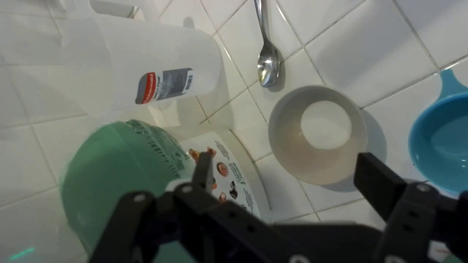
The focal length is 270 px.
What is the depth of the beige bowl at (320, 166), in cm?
36.8
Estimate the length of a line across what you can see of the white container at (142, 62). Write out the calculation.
Physical span ≈ 22.9 cm
Opposite edges: (63, 58), (221, 58)
Span in the image = 221 - 63 = 158 px
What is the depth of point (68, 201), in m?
0.36
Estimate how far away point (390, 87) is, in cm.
32.2
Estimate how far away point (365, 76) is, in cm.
33.5
